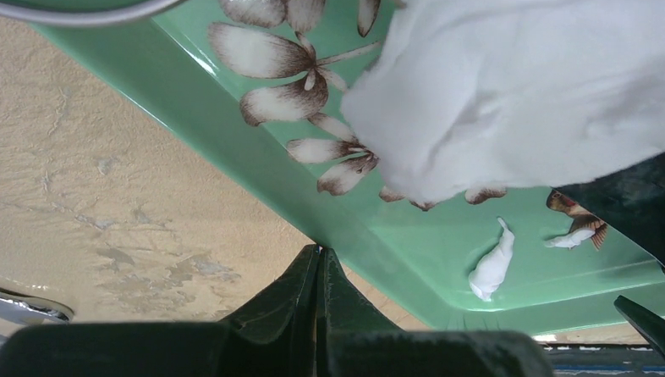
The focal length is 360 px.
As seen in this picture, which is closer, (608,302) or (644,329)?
(644,329)

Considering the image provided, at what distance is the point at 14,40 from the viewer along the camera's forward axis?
0.100m

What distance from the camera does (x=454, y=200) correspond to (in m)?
0.145

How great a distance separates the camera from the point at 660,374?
1.189 ft

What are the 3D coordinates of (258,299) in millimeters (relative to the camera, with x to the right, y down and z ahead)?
(-18, 27, 89)

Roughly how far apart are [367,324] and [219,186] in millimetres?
97

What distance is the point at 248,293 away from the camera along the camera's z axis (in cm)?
23.6

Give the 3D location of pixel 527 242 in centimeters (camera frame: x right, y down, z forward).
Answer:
(9.3, 2.6, 16.9)

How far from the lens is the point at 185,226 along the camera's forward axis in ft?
0.567

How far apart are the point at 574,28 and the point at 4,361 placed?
0.268 ft

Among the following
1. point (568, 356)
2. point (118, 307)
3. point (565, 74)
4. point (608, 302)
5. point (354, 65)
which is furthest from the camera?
point (568, 356)

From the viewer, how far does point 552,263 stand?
0.186 metres

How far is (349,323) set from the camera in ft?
0.239

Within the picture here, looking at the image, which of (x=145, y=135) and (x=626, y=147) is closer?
(x=626, y=147)

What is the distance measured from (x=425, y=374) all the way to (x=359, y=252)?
0.132m

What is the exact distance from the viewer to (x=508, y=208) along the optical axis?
0.488ft

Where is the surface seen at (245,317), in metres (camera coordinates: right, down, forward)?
(-0.018, 0.027, 0.076)

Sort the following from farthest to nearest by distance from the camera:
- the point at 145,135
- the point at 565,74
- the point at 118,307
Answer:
the point at 118,307 → the point at 145,135 → the point at 565,74

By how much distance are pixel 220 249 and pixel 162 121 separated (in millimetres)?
108

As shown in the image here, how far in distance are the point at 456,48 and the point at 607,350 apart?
385 mm

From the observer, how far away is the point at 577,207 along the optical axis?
0.479ft

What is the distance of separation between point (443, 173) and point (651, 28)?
41 mm
